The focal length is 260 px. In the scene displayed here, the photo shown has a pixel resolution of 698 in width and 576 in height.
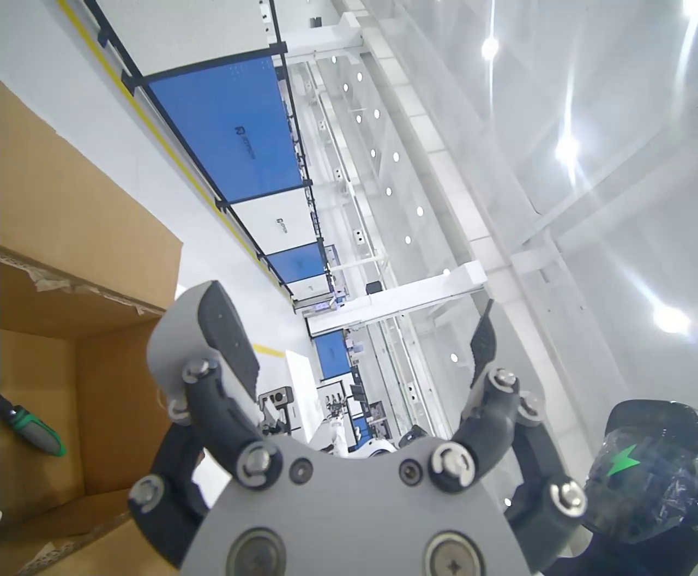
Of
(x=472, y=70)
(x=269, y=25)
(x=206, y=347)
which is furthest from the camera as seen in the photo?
(x=472, y=70)

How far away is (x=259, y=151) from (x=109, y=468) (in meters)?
2.828

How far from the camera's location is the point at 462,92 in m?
4.689

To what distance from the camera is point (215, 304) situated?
0.309 ft

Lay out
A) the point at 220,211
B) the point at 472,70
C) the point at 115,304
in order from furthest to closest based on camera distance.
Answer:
the point at 472,70 > the point at 220,211 > the point at 115,304

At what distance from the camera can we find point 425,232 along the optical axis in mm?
5929

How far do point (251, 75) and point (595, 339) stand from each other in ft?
17.174

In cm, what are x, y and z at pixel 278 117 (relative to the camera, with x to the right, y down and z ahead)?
(-70.2, -153.4, 229.4)

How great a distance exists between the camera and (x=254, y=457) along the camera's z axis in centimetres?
5.7

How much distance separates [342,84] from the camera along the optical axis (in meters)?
7.179

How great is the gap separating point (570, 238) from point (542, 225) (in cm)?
44.6

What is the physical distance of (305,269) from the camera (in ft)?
16.139

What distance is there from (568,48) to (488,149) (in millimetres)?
1733

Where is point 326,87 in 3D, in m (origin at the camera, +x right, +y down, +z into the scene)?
(-0.824, -5.586, 7.072)

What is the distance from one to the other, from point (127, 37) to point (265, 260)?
3.064 meters

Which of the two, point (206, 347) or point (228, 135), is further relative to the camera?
point (228, 135)

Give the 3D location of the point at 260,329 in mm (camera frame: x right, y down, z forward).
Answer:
(-1221, 532, 3335)

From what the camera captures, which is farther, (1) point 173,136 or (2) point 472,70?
(2) point 472,70

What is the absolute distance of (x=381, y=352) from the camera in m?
6.963

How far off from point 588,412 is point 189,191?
6118 mm

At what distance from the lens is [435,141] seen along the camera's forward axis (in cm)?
543.4

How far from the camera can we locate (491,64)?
4.069 metres

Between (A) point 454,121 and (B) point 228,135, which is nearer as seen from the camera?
(B) point 228,135
